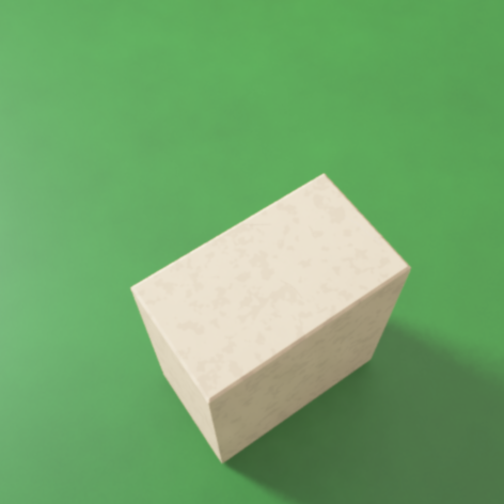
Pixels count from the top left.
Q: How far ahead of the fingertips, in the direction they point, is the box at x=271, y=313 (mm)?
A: 62 mm
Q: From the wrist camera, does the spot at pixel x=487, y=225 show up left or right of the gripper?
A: right
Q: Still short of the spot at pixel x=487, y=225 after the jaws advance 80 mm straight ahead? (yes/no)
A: yes
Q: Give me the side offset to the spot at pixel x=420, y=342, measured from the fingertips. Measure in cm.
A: right 6.5 cm
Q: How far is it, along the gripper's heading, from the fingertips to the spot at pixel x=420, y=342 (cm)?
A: 12.8 cm
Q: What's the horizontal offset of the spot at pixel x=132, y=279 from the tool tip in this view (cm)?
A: left 4.8 cm
